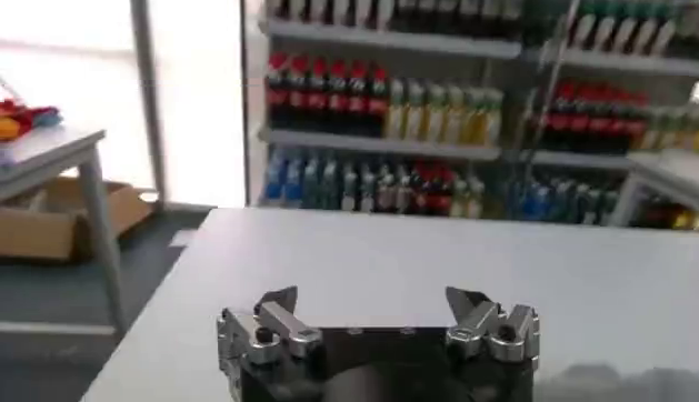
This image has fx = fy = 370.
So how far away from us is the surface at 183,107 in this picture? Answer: 1.88 m
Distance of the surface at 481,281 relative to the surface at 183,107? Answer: 1.84 m
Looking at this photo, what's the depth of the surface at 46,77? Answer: 1.83 m
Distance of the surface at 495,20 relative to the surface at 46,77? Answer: 2.09 m
